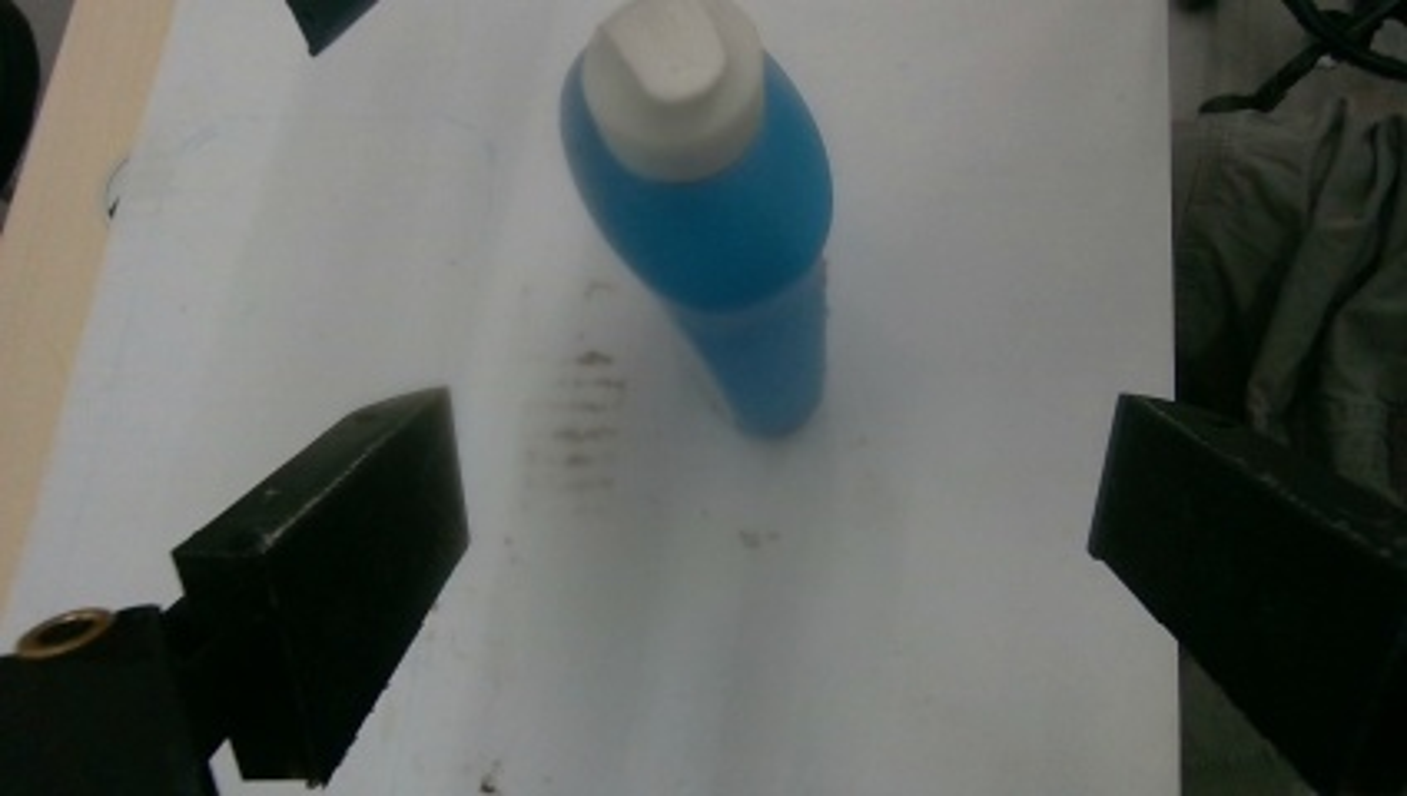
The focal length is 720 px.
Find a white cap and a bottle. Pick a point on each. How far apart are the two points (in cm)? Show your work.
White cap: pixel (671, 64), depth ≈ 12.2 cm
Bottle: pixel (691, 137), depth ≈ 12.8 cm
Offset across the image ≈ 1.1 cm
Depth offset = 12.8 − 12.2 = 0.6 cm
Straight-line distance = √(offset across the image² + depth offset²) = √(1.1² + 0.6²) = 1.3 cm
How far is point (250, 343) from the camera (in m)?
0.343
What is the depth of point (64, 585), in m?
0.330
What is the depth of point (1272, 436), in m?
0.388
